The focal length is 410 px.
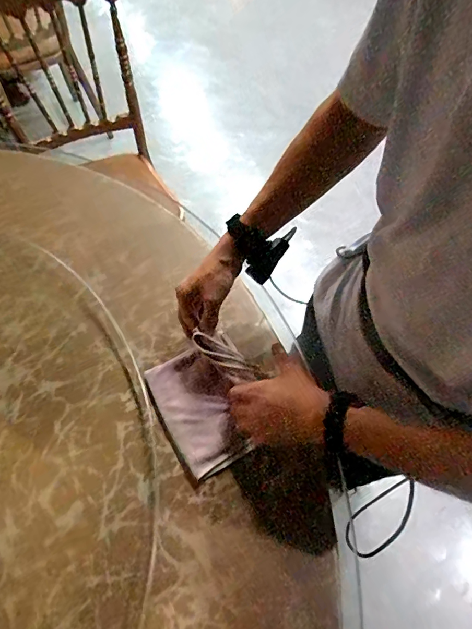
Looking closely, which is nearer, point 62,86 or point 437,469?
point 437,469

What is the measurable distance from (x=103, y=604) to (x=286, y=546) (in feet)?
0.774

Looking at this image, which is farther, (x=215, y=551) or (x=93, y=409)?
(x=93, y=409)

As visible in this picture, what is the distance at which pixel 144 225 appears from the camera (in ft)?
2.670

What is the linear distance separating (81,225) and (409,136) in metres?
0.638

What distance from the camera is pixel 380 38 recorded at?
0.368 m

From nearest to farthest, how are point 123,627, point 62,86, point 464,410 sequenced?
point 464,410
point 123,627
point 62,86

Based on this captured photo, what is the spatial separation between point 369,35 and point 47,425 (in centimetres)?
62.6

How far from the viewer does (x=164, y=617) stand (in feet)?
1.641

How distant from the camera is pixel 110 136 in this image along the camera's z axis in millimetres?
1393

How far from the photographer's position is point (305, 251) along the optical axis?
781 mm

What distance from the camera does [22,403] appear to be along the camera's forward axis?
2.061 feet

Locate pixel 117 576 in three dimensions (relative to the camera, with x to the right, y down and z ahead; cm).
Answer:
(-14.8, 32.9, 51.8)

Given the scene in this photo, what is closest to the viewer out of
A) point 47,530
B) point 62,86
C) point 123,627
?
point 123,627

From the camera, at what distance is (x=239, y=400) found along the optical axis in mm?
548

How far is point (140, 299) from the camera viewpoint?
72.0 centimetres

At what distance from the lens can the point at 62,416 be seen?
61.6cm

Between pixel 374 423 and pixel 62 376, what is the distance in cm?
47.2

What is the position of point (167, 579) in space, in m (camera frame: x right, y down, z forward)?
(-0.085, 0.332, 0.517)

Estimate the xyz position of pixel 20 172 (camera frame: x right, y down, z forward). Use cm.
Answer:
(-45.9, -30.2, 88.0)

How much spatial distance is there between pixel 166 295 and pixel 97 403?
0.700 ft

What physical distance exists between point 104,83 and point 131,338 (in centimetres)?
101.0

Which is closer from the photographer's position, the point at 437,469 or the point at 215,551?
the point at 437,469
